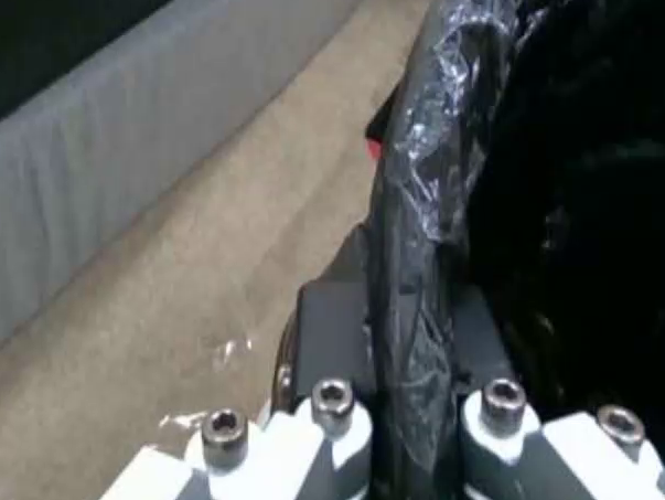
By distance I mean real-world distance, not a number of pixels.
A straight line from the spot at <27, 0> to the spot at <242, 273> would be 0.315 m long.
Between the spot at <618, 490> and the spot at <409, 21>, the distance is 1.158 m.
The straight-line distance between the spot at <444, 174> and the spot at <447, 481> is 0.044 m.
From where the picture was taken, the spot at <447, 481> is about 0.090 m away.
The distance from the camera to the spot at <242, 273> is 0.650 m.
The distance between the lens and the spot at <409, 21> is 1.153 m.
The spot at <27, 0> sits 0.408 m from the camera.
